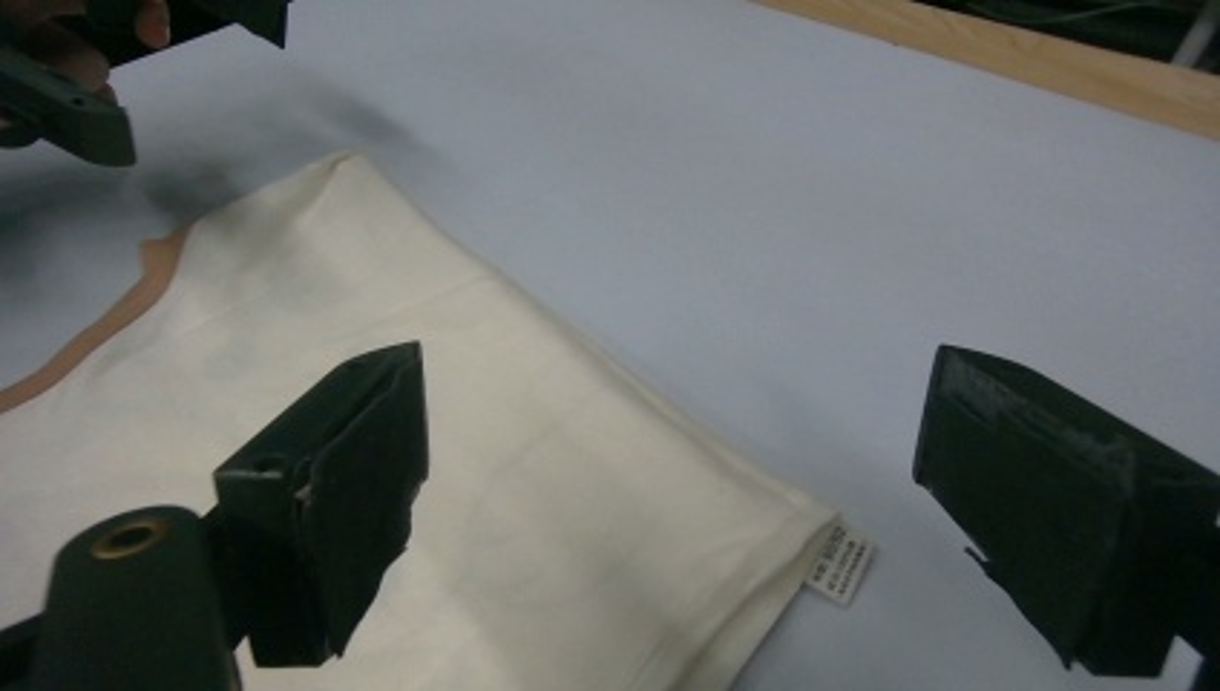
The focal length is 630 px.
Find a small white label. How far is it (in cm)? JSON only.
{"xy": [841, 565], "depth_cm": 16.5}
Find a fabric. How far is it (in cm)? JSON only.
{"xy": [599, 571], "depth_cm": 17.1}
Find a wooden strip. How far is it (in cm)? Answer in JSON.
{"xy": [1149, 90], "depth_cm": 32.4}
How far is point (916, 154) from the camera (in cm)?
27.4
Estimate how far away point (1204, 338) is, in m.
0.20
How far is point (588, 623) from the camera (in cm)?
16.3
